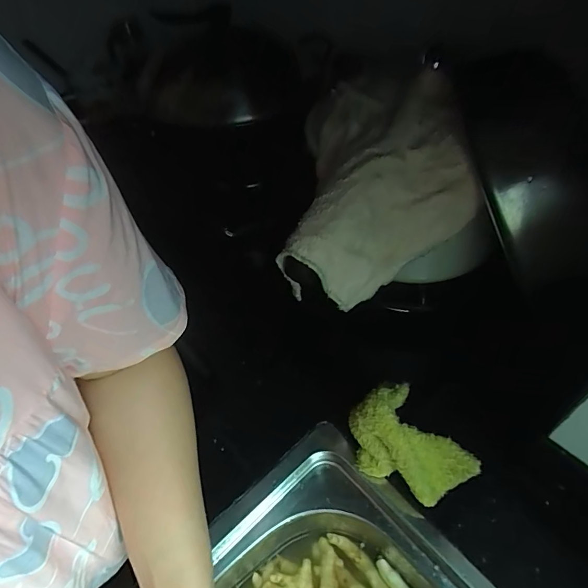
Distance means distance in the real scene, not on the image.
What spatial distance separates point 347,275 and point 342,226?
1.94 inches

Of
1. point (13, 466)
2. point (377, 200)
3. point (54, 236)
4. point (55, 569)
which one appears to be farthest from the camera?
point (377, 200)

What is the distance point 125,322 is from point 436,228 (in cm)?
27.4

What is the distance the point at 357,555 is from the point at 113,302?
430 mm

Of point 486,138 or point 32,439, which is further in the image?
point 486,138

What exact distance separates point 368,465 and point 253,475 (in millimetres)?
129

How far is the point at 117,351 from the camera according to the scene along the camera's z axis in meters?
0.257

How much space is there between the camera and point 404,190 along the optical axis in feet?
1.164

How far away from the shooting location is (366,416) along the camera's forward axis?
0.409 metres

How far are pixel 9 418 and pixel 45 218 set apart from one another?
9.5cm

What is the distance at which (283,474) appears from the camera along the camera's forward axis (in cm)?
44.3

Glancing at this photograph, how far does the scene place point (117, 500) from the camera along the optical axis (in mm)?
289

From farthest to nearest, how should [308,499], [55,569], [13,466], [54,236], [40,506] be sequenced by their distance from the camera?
[308,499] → [55,569] → [40,506] → [13,466] → [54,236]

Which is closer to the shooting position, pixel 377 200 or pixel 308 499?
pixel 377 200

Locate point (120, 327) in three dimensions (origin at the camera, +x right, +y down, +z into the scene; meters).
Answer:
(-0.103, 0.020, 0.236)

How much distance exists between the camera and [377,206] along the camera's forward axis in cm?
35.0

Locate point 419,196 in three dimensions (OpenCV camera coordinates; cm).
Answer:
(11.3, -8.8, 36.1)

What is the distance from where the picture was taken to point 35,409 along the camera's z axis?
7.59 inches

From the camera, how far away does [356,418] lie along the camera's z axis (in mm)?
419

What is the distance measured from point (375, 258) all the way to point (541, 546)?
36.3 cm

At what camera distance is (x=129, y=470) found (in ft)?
0.951

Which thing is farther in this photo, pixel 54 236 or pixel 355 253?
pixel 355 253

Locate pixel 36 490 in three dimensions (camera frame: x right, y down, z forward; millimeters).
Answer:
(-138, 106, 215)
